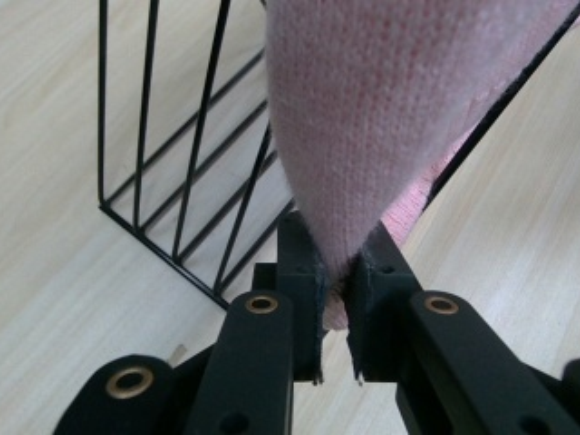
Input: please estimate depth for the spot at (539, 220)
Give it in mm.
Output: Looks like 266 millimeters.
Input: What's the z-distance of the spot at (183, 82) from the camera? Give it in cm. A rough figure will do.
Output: The camera is 30 centimeters from the spot at (183, 82).
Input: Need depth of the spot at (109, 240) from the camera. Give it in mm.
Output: Close to 248 millimeters.
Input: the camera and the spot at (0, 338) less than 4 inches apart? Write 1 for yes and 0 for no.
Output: 0
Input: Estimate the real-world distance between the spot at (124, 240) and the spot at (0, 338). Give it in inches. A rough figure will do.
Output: Around 3 inches.
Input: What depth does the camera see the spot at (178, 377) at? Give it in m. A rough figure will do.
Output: Maybe 0.06 meters.
